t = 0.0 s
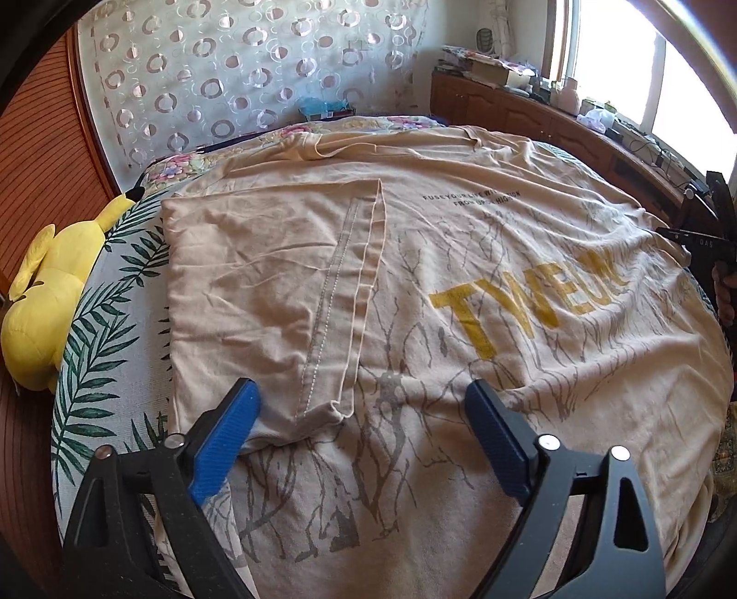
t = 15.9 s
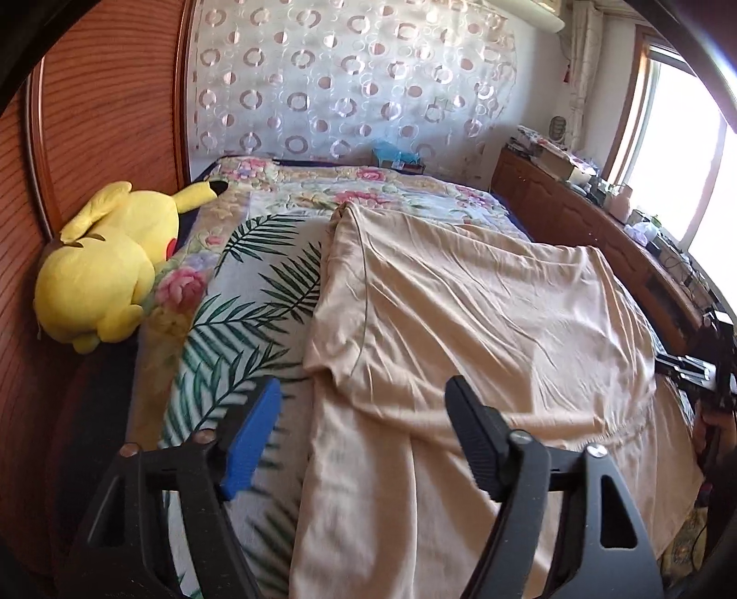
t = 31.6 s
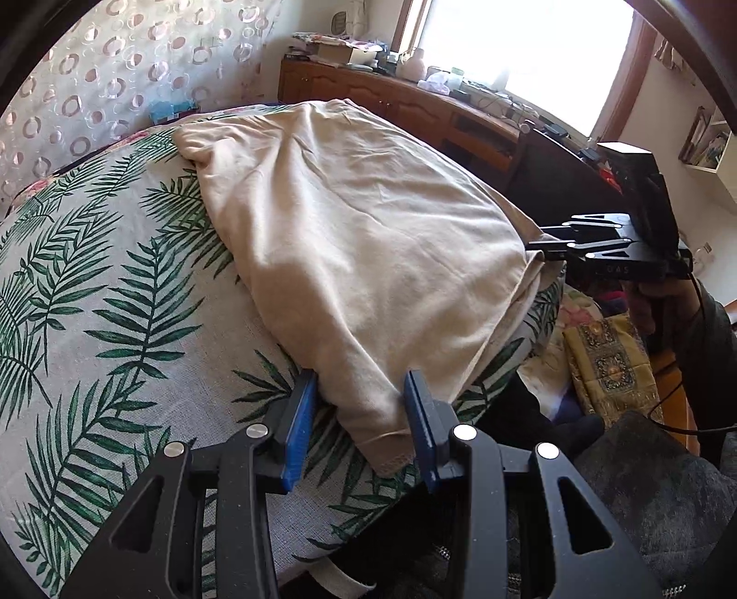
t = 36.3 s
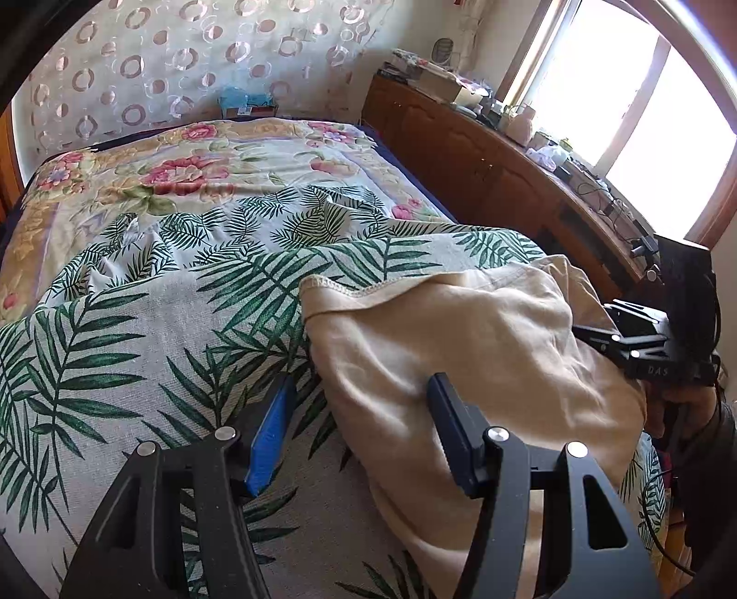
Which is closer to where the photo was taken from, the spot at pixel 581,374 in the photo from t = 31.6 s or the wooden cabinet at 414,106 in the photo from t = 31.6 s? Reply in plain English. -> Comparing the spot at pixel 581,374 in the photo from t = 31.6 s and the wooden cabinet at 414,106 in the photo from t = 31.6 s, the smaller distance from the camera belongs to the spot at pixel 581,374 in the photo from t = 31.6 s.
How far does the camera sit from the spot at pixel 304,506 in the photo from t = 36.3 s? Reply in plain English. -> The estimated depth of the spot at pixel 304,506 in the photo from t = 36.3 s from the camera is 9.5 centimeters.
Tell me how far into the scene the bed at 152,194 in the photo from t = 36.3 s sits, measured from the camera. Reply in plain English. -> Along the camera's viewing axis, the bed at 152,194 in the photo from t = 36.3 s is 53.3 centimeters out.
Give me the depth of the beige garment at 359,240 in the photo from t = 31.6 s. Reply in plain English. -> The beige garment at 359,240 in the photo from t = 31.6 s lies at roughly 16.6 centimeters from the camera.
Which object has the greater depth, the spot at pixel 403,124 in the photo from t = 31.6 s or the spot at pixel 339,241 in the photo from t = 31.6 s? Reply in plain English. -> Of the pair the spot at pixel 403,124 in the photo from t = 31.6 s and the spot at pixel 339,241 in the photo from t = 31.6 s, the one farther out is the spot at pixel 403,124 in the photo from t = 31.6 s.
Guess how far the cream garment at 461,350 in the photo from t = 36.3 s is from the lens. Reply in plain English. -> The distance from the camera to the cream garment at 461,350 in the photo from t = 36.3 s comes out to 12.5 centimeters.
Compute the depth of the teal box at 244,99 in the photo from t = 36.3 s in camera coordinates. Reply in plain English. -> Along the camera's viewing axis, the teal box at 244,99 in the photo from t = 36.3 s is 117.4 centimeters out.
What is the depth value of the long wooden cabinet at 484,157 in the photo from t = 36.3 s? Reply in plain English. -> The long wooden cabinet at 484,157 in the photo from t = 36.3 s is at a depth of 115.3 centimeters.
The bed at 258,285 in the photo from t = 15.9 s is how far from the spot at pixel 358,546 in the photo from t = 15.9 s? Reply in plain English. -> The straight-line distance between the spot at pixel 358,546 in the photo from t = 15.9 s and the bed at 258,285 in the photo from t = 15.9 s is 20.3 centimeters.
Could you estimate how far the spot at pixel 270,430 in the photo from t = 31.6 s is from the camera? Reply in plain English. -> From the lens, the spot at pixel 270,430 in the photo from t = 31.6 s is about 7.7 centimeters away.
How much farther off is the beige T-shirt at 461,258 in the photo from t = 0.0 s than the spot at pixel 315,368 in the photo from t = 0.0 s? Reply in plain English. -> Subtracting the depth of the spot at pixel 315,368 in the photo from t = 0.0 s from that of the beige T-shirt at 461,258 in the photo from t = 0.0 s gives 4.4 centimeters.
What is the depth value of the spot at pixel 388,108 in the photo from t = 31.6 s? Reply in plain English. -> Looking through the camera, the spot at pixel 388,108 in the photo from t = 31.6 s is about 125.2 centimeters away.
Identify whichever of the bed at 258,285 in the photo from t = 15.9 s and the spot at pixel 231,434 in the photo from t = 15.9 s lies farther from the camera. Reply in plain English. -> Of the bed at 258,285 in the photo from t = 15.9 s and the spot at pixel 231,434 in the photo from t = 15.9 s, the camera is farther from the bed at 258,285 in the photo from t = 15.9 s.
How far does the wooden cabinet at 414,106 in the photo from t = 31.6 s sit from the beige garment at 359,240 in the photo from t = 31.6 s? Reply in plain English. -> As the crow flies, the beige garment at 359,240 in the photo from t = 31.6 s to the wooden cabinet at 414,106 in the photo from t = 31.6 s is 142.1 centimeters.
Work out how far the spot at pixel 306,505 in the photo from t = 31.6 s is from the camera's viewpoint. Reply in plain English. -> The distance from the camera to the spot at pixel 306,505 in the photo from t = 31.6 s comes out to 9.5 centimeters.
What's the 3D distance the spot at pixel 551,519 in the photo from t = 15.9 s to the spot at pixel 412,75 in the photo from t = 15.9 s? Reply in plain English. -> The actual distance between the spot at pixel 551,519 in the photo from t = 15.9 s and the spot at pixel 412,75 in the photo from t = 15.9 s is close to 214.3 centimeters.
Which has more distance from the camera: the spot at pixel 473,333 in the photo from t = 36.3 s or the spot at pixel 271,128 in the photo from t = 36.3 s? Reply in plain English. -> Comparing the spot at pixel 473,333 in the photo from t = 36.3 s and the spot at pixel 271,128 in the photo from t = 36.3 s, the more distant object is the spot at pixel 271,128 in the photo from t = 36.3 s.
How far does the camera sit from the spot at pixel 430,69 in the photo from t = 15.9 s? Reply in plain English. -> The depth of the spot at pixel 430,69 in the photo from t = 15.9 s is 136.0 centimeters.
